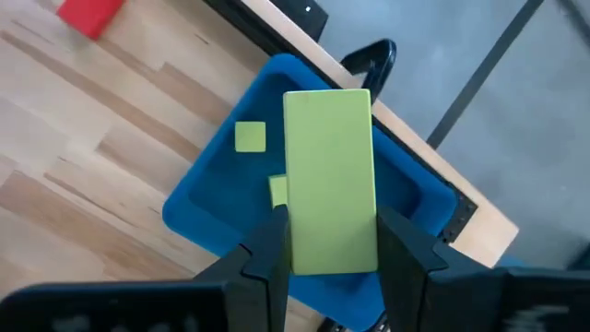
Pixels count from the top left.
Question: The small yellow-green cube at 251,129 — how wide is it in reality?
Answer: Roughly 2.9 cm

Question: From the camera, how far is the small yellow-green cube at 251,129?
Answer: Roughly 29.4 cm

